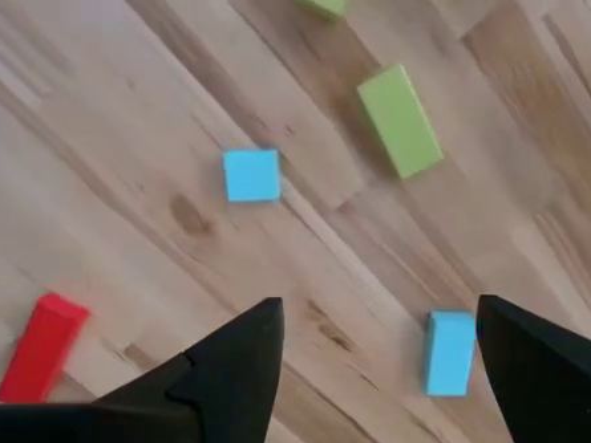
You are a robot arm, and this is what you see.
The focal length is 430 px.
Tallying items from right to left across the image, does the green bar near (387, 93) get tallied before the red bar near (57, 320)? yes
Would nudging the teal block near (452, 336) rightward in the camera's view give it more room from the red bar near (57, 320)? yes
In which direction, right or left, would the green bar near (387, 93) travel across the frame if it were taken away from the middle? right
